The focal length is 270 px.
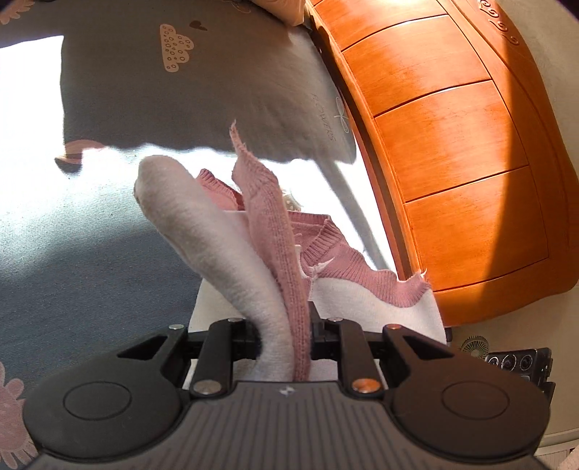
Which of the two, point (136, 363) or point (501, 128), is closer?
point (136, 363)

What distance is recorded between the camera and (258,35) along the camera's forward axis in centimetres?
48.6

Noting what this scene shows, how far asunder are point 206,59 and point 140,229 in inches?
12.58

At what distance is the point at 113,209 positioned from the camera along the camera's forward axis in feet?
0.78

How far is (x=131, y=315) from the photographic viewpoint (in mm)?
235

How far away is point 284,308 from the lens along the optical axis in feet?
0.34

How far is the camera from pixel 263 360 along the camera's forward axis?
98 mm

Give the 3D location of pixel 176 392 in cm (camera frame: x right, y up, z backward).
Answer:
(-2.7, -3.7, -5.6)

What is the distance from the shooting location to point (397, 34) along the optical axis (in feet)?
1.85

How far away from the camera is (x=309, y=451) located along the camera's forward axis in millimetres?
40

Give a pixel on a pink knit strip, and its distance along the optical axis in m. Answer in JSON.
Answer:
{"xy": [264, 217], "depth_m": 0.110}

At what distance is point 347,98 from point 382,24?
300 millimetres

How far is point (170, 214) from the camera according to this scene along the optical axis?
0.313ft

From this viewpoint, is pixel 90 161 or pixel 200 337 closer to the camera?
pixel 200 337

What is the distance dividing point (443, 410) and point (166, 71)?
0.45 m

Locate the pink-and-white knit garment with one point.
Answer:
[340,275]

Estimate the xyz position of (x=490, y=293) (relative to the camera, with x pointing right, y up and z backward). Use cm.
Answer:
(53.6, -13.1, -55.3)

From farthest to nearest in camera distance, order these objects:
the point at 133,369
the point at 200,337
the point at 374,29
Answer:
the point at 374,29, the point at 200,337, the point at 133,369

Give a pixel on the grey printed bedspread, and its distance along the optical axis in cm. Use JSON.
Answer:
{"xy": [109, 235], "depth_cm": 23.2}

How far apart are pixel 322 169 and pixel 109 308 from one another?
1.463 ft
